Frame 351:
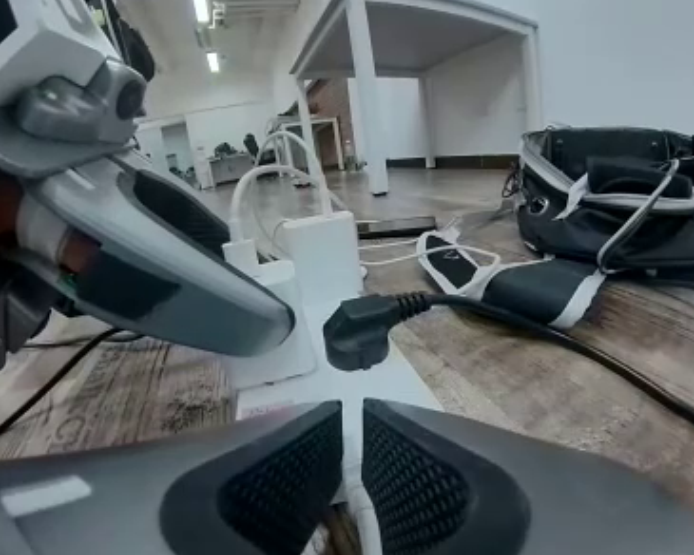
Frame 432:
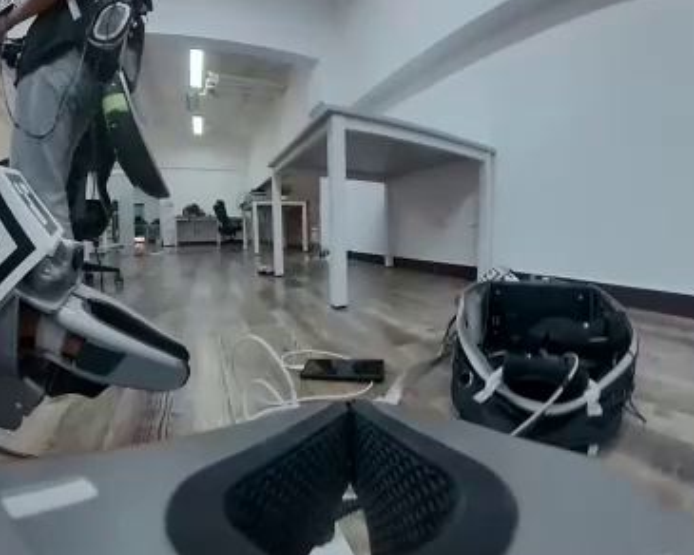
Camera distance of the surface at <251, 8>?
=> 85.3 inches
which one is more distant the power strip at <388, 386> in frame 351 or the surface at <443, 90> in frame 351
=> the surface at <443, 90> in frame 351
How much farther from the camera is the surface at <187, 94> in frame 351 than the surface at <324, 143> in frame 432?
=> 146.8 inches
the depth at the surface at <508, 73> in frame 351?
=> 47.5 inches
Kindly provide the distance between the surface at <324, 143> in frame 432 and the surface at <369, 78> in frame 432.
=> 58.2 inches
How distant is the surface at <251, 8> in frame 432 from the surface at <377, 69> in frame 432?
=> 63.2 inches
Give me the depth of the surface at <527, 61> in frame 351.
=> 41.0 inches
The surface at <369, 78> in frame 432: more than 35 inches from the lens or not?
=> yes
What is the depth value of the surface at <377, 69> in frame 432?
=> 80.4 inches
